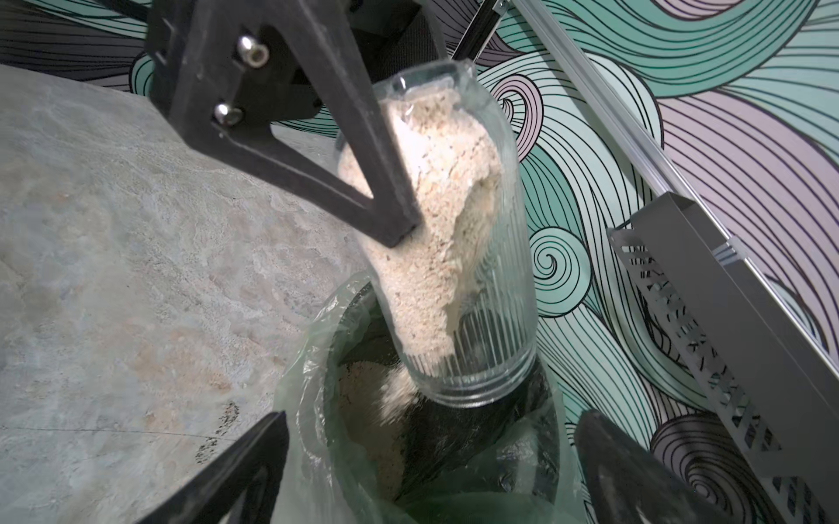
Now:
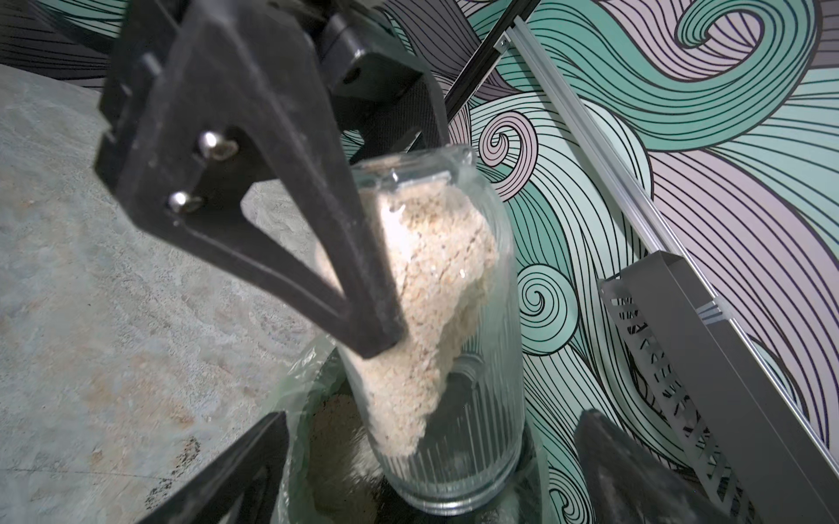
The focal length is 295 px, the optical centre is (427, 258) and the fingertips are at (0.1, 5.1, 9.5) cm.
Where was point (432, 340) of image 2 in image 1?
[447, 231]
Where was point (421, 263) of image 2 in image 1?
[432, 160]
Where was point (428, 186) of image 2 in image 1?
[433, 89]
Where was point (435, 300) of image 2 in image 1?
[447, 192]
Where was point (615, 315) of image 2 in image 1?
[626, 262]
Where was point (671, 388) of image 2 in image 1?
[685, 327]
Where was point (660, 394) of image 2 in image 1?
[676, 337]
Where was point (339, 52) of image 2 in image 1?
out of view
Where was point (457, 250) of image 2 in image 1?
[464, 150]
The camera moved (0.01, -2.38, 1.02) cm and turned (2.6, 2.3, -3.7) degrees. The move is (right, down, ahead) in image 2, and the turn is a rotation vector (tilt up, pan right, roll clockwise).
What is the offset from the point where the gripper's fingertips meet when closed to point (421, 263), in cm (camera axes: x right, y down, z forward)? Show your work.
Match in image 1: (432, 160)
Lens distortion: small, but non-square pixels can throw off triangulation
Estimated depth: about 8.1 cm
Right of the camera = (x - centre x) * depth / focal length = (421 - 427) * 8.1 / 295 = -0.2 cm
Down from the camera = (y - centre y) * depth / focal length = (263 - 258) * 8.1 / 295 = 0.1 cm
From the fingertips = (right, down, depth) - fingertips = (-0.2, 0.1, 8.1) - (0.1, 5.1, 9.5) = (-0.3, -5.0, -1.4) cm
Would closing now pinch that exact spot? no
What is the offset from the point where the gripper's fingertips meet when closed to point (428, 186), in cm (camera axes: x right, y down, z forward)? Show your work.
Match in image 1: (433, 89)
Lens distortion: small, but non-square pixels can throw off triangulation
Estimated depth: about 8.5 cm
Right of the camera = (x - centre x) * depth / focal length = (428 - 427) * 8.5 / 295 = 0.0 cm
Down from the camera = (y - centre y) * depth / focal length = (186 - 258) * 8.5 / 295 = -2.1 cm
From the fingertips = (right, down, depth) - fingertips = (0.0, -2.1, 8.5) - (0.1, 5.1, 9.5) = (-0.1, -7.2, -1.0) cm
Would closing now pinch that exact spot? no
